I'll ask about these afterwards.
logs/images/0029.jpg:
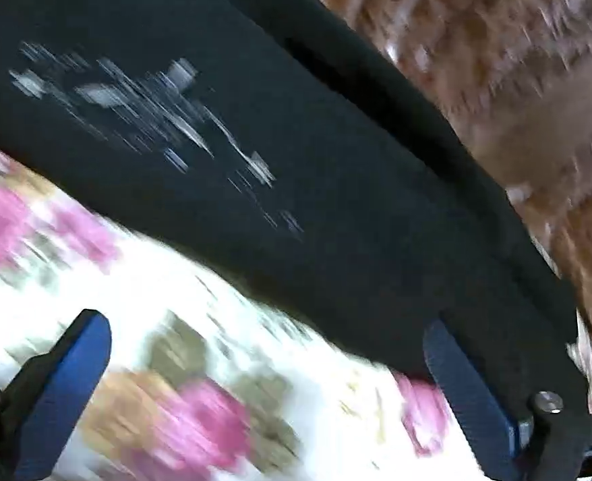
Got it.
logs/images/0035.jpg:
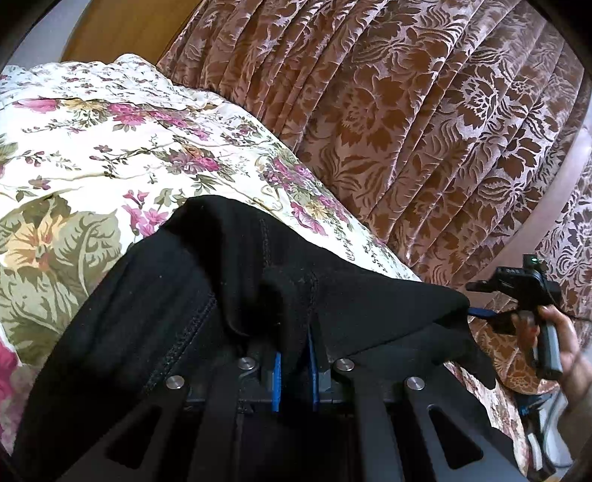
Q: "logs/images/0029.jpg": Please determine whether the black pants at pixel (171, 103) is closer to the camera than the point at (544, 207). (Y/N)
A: Y
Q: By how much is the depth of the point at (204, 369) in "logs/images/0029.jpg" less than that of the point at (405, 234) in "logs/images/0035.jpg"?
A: 0.387 m
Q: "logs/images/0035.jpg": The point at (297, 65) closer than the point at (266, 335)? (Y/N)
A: N
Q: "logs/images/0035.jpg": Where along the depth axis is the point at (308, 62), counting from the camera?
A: 0.377 m
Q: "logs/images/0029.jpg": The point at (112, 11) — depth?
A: 0.179 m
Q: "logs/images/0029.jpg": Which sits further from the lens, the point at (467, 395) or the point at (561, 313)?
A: the point at (561, 313)
